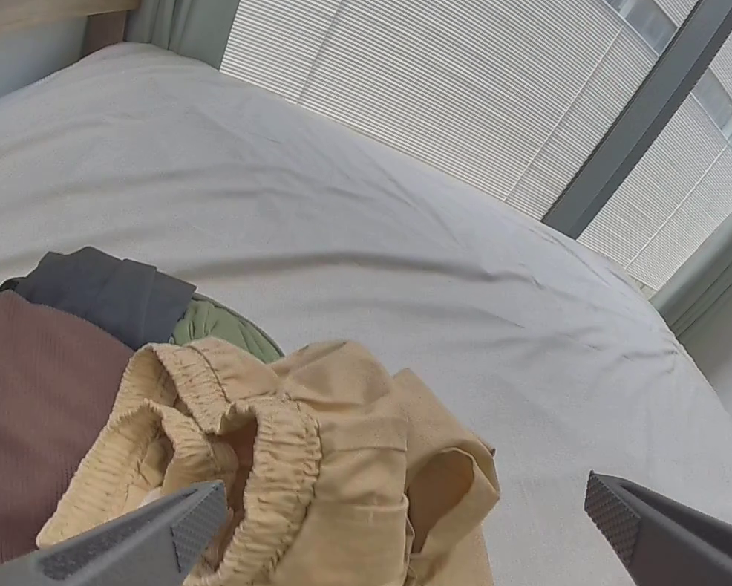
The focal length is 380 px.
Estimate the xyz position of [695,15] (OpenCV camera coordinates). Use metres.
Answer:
(1.166, -1.009, 0.891)

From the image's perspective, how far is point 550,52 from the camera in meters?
1.041

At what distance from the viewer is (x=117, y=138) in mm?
502

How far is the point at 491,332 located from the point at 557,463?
0.219 meters

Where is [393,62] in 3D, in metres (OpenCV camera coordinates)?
(0.073, -0.697, 1.053)

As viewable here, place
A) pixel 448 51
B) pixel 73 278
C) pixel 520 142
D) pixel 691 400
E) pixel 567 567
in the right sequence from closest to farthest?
1. pixel 73 278
2. pixel 567 567
3. pixel 691 400
4. pixel 448 51
5. pixel 520 142

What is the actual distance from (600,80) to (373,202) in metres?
1.054

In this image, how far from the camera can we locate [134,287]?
0.952 feet

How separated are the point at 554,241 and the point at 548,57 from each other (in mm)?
616

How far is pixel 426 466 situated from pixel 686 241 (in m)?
1.899

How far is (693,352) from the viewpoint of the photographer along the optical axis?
1.620 meters

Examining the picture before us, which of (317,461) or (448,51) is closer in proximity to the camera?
(317,461)

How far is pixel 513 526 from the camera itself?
13.14 inches

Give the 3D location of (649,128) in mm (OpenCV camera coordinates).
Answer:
(992, -586, 1084)

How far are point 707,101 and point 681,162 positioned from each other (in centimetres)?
26.5

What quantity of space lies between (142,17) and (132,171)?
708 millimetres

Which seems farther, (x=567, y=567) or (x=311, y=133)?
(x=311, y=133)

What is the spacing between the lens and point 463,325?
1.814ft

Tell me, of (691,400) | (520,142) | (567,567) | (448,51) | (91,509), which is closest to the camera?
(91,509)

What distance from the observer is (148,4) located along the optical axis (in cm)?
77.9

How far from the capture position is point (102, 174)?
43.1cm

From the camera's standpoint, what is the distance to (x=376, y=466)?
174mm
